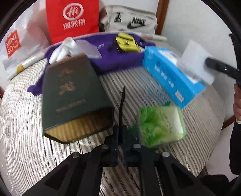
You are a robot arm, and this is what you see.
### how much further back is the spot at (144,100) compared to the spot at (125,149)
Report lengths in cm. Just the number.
9.2

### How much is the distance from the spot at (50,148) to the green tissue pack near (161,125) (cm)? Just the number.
17.1

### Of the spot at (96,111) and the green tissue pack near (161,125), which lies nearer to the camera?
spot at (96,111)

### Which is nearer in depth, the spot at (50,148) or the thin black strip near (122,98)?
spot at (50,148)

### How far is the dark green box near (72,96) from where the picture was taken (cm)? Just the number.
8.3

